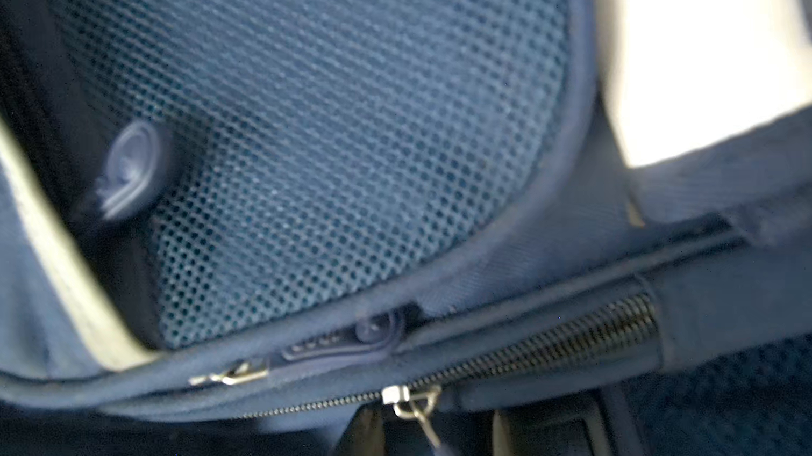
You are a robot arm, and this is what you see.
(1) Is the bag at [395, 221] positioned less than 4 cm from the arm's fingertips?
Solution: No.
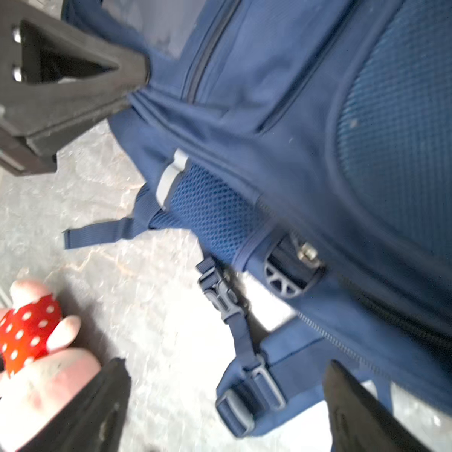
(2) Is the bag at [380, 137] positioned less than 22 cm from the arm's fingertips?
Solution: Yes.
